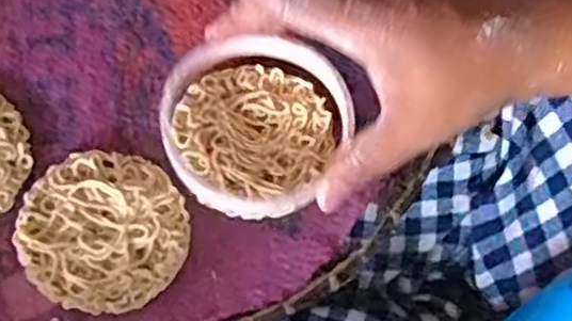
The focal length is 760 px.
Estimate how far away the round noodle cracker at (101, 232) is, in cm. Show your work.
Edge pixels: (11, 236), (191, 236)
Physical size ≈ 8.3 cm
Size in the image = 191 - 11 = 180 px
Distance from the camera = focal length · physical size / size in the image = 760 · 8.3 / 180 = 35.0 cm
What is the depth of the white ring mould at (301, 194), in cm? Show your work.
Edge pixels: (159, 127), (356, 127)
Physical size ≈ 9.1 cm
Size in the image = 356 - 159 = 197 px
Distance from the camera = focal length · physical size / size in the image = 760 · 9.1 / 197 = 35.1 cm
